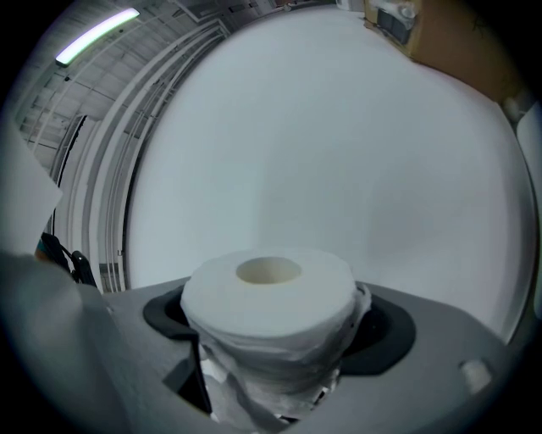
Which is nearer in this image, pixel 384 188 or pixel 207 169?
pixel 384 188

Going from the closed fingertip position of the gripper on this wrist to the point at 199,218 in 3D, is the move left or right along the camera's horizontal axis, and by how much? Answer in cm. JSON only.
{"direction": "left", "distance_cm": 21.3}

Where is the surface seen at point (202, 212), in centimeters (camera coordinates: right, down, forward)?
(-20.7, -1.1, 35.7)

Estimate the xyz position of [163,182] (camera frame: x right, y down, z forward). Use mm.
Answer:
(-549, -170, 527)

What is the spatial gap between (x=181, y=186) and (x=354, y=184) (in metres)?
0.557

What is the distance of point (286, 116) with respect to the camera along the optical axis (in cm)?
28.5

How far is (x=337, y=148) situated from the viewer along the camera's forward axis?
0.742 feet

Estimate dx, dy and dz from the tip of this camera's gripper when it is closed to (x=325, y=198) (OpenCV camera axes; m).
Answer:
(0.108, -0.085, 0.121)

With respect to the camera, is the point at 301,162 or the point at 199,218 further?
the point at 199,218

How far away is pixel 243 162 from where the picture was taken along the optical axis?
0.318 metres

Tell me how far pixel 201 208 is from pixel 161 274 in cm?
42.6

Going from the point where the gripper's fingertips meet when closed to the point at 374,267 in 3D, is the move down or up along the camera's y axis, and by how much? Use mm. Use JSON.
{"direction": "down", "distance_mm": 36}

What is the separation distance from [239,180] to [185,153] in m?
0.384

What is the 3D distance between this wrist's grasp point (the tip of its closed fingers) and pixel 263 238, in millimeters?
162

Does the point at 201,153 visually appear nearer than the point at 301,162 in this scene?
No

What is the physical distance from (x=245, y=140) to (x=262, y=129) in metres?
0.059

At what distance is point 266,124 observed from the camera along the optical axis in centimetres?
30.8

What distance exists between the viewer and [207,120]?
17.35 inches

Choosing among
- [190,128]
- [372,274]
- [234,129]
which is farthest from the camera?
[190,128]

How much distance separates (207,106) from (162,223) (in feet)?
1.997

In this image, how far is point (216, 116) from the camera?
1.380 ft

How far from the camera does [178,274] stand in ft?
1.260

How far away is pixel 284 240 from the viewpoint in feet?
0.819

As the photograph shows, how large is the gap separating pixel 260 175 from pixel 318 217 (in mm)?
162

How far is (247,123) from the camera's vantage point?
13.29 inches

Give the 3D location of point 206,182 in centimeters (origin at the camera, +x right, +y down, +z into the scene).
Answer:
(-20.5, -10.5, 36.9)

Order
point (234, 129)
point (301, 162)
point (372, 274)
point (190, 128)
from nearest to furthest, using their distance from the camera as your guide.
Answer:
point (372, 274), point (301, 162), point (234, 129), point (190, 128)
